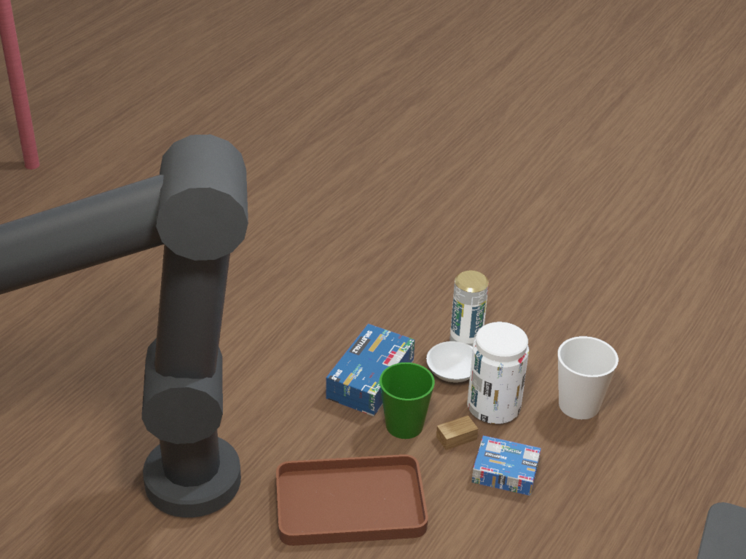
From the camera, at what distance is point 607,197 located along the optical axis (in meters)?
2.295

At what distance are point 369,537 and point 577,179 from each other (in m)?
0.983

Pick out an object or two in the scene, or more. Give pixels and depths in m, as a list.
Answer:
- jar (497, 373): 1.743 m

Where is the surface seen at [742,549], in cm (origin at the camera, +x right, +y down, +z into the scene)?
(50.0, 36.5, 162.6)

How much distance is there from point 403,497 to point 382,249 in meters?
0.584

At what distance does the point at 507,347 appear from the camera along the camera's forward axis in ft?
5.703

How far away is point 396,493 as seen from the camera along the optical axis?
5.569ft

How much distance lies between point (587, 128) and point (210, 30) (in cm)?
91.7

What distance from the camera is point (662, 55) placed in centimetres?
274.9

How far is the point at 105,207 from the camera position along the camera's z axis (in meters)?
1.384

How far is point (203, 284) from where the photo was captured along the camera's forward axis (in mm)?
1441

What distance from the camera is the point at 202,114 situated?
2500 mm

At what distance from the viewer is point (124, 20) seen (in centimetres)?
282.4

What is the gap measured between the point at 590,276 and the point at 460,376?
361 millimetres

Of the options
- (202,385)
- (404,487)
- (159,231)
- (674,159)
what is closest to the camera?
(159,231)

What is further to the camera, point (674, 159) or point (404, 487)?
point (674, 159)

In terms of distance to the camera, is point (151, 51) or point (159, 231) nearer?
point (159, 231)

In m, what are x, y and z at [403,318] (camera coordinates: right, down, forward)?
(0.052, 0.065, 2.002)
